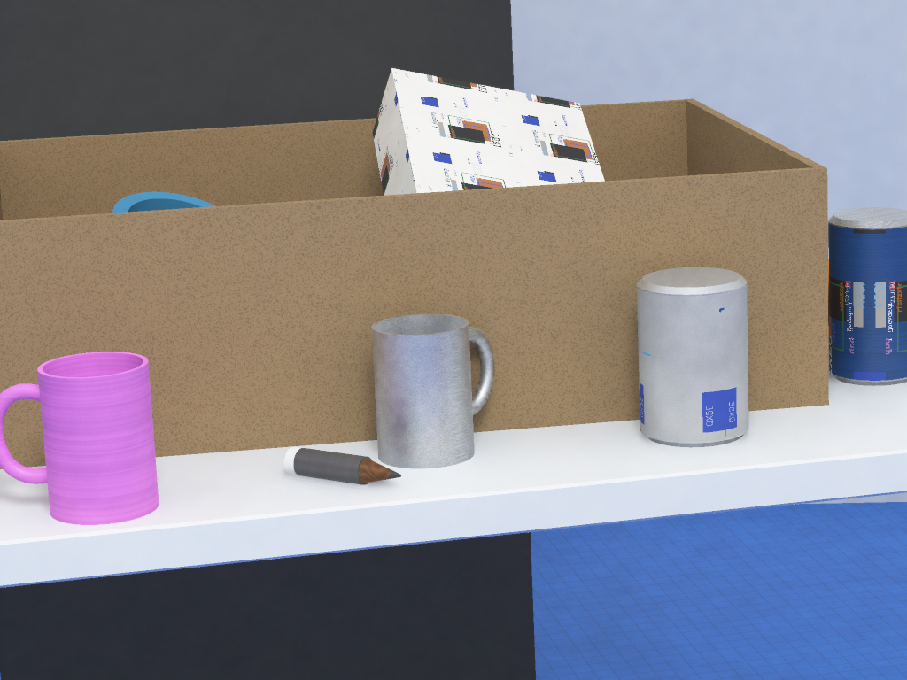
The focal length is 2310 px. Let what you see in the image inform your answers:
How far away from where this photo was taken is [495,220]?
1578 millimetres

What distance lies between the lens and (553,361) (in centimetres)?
160.6

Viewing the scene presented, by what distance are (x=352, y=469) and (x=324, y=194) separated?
51.1 cm

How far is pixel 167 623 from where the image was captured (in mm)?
3227

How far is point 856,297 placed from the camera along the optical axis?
65.81 inches

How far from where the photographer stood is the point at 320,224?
1563 mm

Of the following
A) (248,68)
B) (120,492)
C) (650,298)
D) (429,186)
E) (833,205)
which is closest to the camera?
(120,492)

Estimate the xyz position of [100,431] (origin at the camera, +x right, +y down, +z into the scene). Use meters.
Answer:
(-0.218, 0.057, 1.426)

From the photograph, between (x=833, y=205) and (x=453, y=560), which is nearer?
(x=453, y=560)

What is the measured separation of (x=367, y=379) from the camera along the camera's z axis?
1.591m

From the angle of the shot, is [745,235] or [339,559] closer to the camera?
[745,235]

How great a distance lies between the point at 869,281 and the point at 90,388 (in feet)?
1.913

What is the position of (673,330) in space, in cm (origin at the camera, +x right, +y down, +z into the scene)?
(14.6, -0.6, 153.1)

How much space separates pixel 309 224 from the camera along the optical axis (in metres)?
1.562

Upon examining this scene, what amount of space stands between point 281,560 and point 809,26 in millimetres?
1445

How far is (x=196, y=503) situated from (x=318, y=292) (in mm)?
183

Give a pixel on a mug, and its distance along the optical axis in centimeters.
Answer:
[91,437], 142.6 centimeters

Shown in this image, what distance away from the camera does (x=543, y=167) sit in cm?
177.3
